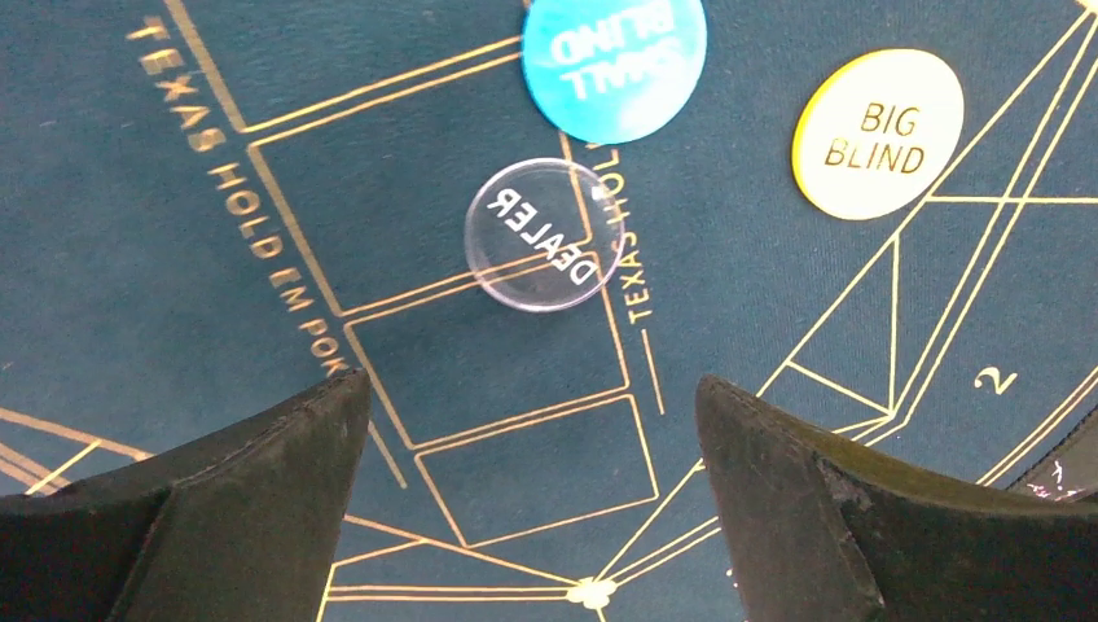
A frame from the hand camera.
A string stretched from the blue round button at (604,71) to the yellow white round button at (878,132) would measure 8.7 cm.
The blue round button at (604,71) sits 15.4 cm from the camera.
